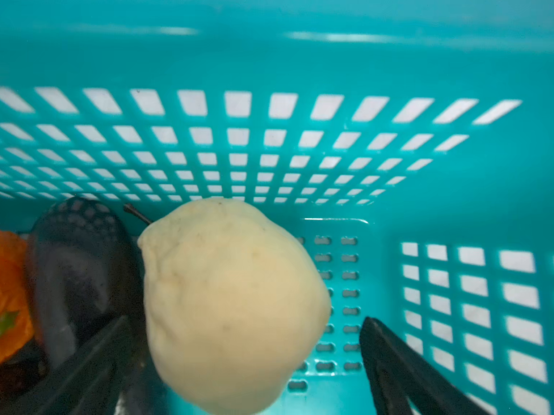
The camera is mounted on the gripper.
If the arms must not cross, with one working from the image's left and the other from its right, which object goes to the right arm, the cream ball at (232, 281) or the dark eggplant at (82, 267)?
The cream ball
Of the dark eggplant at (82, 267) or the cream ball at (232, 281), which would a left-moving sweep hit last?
The dark eggplant
